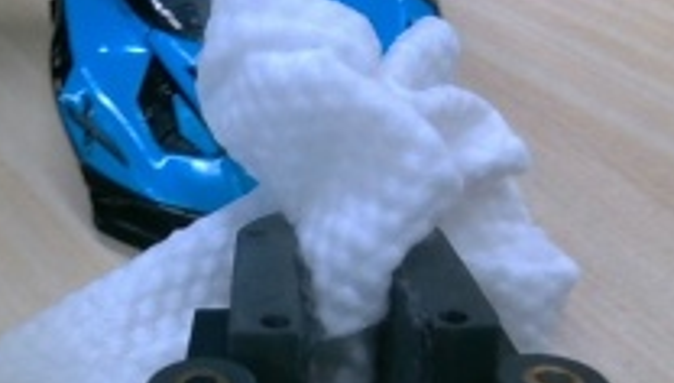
### The bunched white wet wipe at (348,147) and point (92,348): distance? (in mm) A rough figure will do.
42 mm

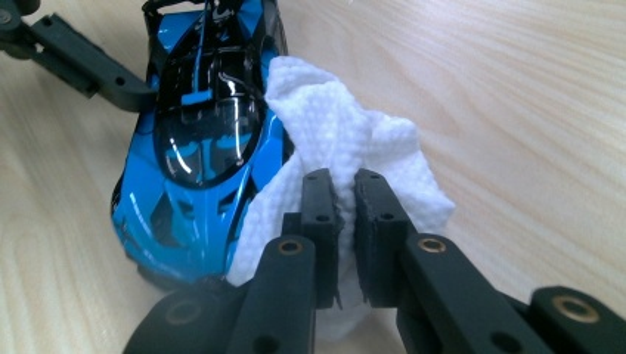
### The wipe at (355,139) and the car at (205,139): distance? (in mm) A rough figure will do.
58 mm

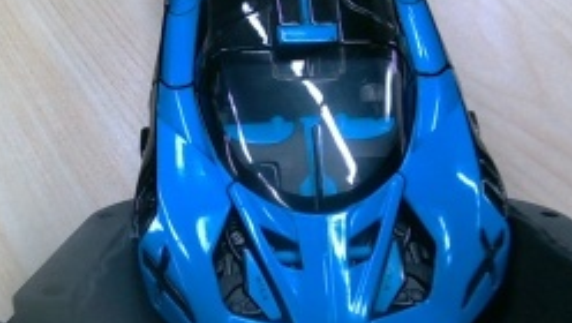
### Point (450,169) and the glossy blue toy car at (319,158): distance? (in mm) A rough figure will do.
21 mm

